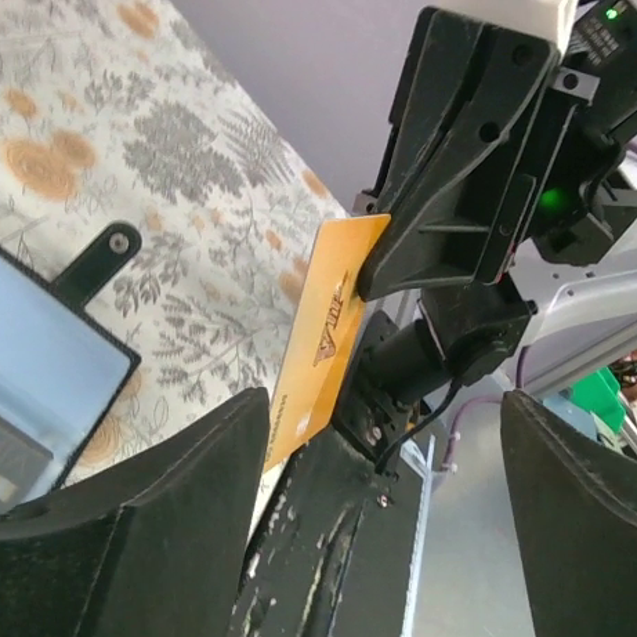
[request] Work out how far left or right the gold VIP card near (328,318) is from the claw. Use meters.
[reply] left by 0.019 meters
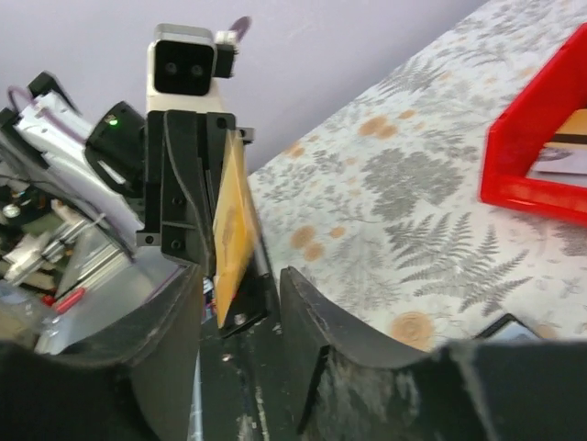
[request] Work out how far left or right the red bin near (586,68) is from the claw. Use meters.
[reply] right by 0.321 meters
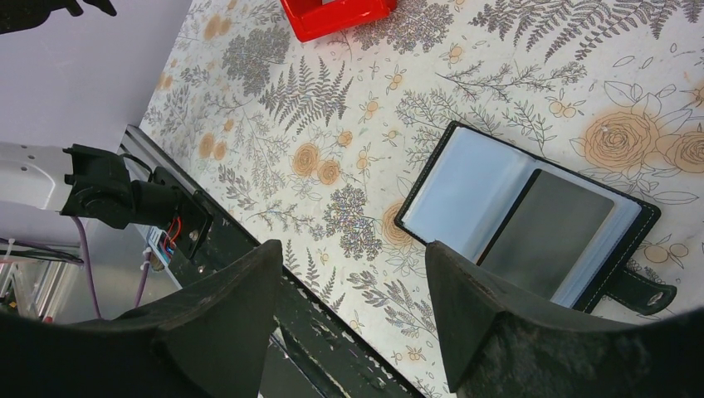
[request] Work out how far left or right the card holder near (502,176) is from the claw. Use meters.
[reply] right by 0.111 meters
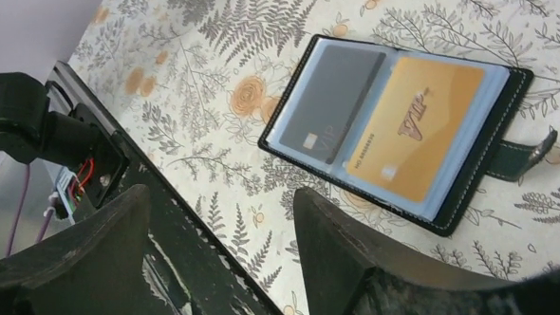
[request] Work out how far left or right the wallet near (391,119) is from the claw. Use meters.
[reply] right by 0.108 meters
